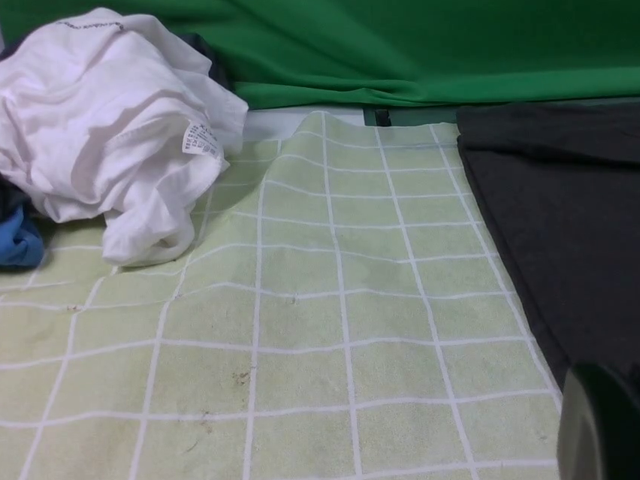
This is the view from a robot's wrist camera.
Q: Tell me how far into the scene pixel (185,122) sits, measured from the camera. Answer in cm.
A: around 45.1 centimetres
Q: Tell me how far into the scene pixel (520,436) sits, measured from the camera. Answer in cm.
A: around 29.7 centimetres
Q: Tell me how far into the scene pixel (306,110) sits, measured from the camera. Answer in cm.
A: around 63.3 centimetres
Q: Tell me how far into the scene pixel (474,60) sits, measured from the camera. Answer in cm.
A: around 62.9 centimetres
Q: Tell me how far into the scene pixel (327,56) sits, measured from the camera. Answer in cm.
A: around 63.0 centimetres
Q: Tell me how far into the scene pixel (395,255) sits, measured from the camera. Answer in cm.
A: around 42.3 centimetres
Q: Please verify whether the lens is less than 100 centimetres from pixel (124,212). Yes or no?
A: yes
